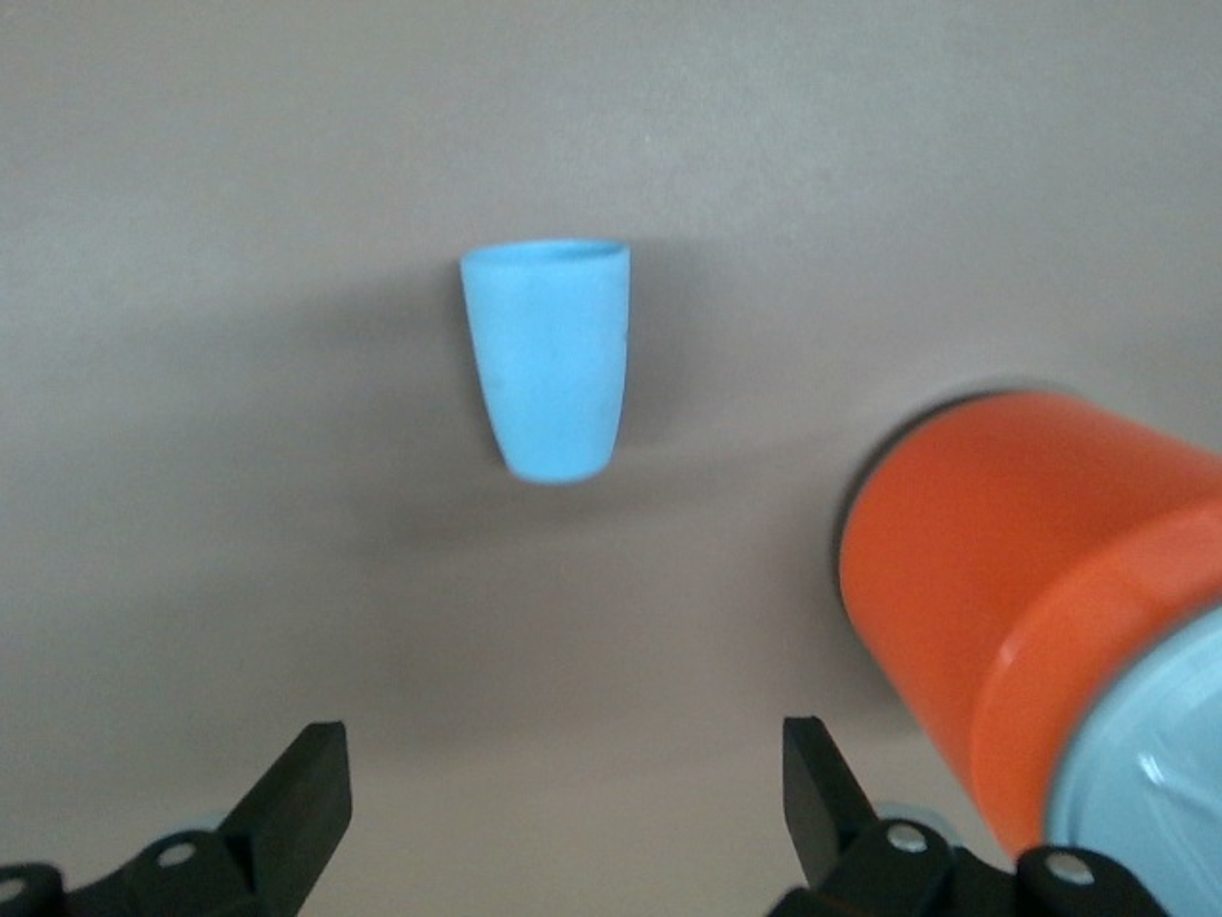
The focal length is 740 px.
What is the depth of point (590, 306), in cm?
32.1
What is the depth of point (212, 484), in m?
0.41
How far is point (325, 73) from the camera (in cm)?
34.7
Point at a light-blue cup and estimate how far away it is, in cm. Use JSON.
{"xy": [545, 300], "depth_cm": 31.5}
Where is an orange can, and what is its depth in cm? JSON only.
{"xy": [1033, 535], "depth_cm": 27.6}
